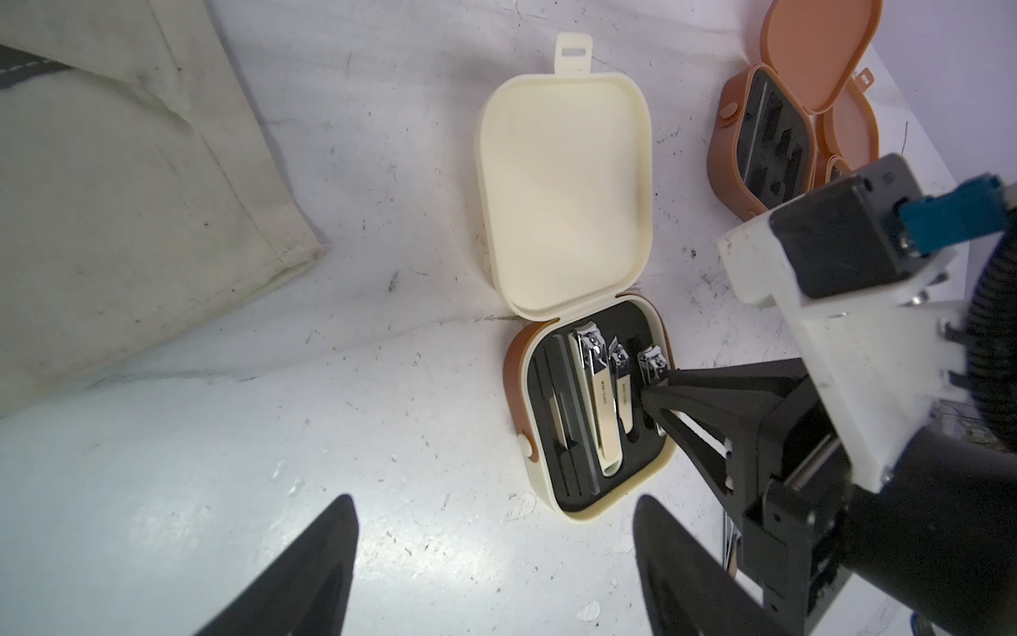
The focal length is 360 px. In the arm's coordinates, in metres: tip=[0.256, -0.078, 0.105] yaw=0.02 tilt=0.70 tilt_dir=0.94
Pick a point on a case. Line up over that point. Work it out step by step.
Case: at (563, 126)
Spot straight below the gripper: (417, 434)
Error right in the picture ≈ 0.061 m
Error up in the picture ≈ 0.143 m
Picture right, in the arm's axes = (cos(yaw), sin(yaw)) = (cos(0.02), sin(0.02)) = (1.000, 0.020)
Picture up, in the arm's axes = (-sin(yaw), cos(yaw)) = (-0.020, 1.000)
Move = error right × picture right + error up × picture up = 0.061 × (1.000, 0.020) + 0.143 × (-0.020, 1.000) = (0.058, 0.144) m
Goal = tip + move = (0.256, -0.078) + (0.058, 0.144) = (0.314, 0.066) m
Distance to move = √(0.058² + 0.144²) = 0.155 m
Lined up before the move (within 0.02 m)? 0.155 ≥ 0.02, so no
